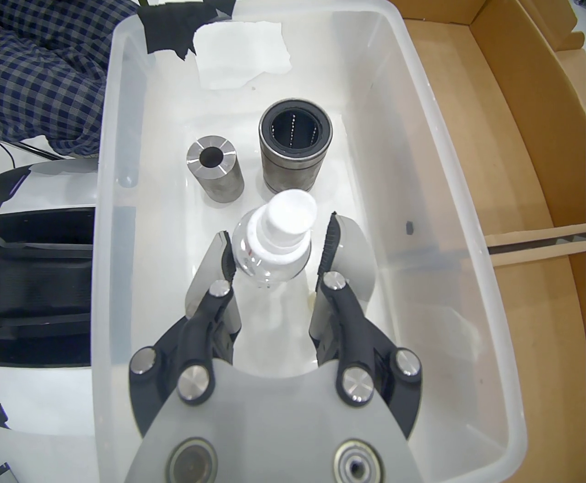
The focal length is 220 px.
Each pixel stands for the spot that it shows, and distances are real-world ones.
The segment joining the spot at (328,66) and the spot at (416,33) has a length of 19.1cm.
The segment joining the spot at (504,131) and the spot at (474,261) has a length of 24.6cm.
The segment joining the spot at (302,72) and the spot at (208,43) has a length of 8.0cm.
Comparing the spot at (421,349) with the spot at (416,33), the object at greater depth is the spot at (416,33).
The spot at (328,66) sits deeper in the scene than the spot at (474,261), by 8.1cm.
